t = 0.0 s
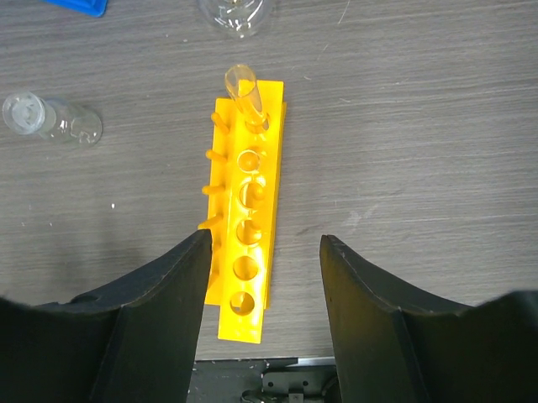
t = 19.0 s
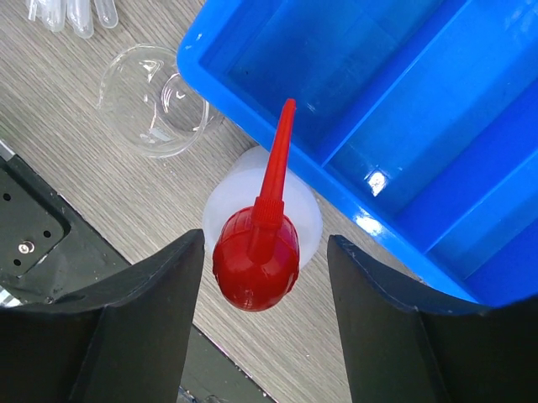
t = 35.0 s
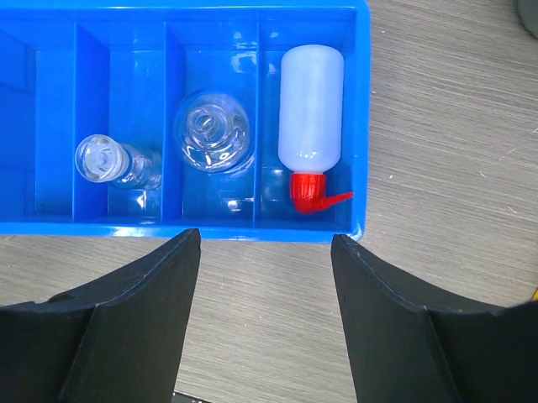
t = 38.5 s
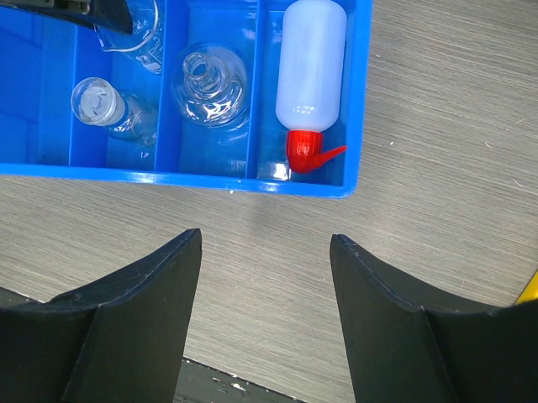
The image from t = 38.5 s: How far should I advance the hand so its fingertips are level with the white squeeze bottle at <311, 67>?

About 0.191 metres

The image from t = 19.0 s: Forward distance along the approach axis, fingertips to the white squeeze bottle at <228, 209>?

About 0.009 metres

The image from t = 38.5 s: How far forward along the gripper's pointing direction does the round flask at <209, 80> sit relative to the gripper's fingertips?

About 0.176 metres

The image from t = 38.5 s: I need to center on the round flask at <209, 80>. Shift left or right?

Left

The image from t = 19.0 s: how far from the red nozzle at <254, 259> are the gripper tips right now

About 0.039 metres

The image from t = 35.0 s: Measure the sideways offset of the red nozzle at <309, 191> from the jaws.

0.038 metres right

